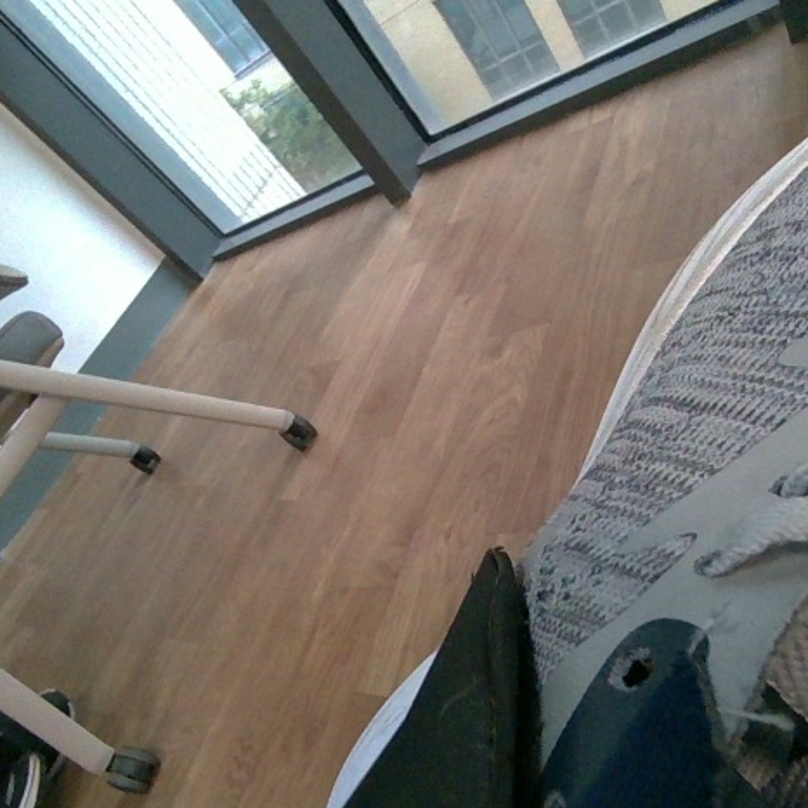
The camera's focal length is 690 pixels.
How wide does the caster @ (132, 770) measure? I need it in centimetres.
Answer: Around 5.7 centimetres across.
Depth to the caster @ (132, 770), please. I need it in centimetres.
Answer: The caster @ (132, 770) sits about 82.3 centimetres away.
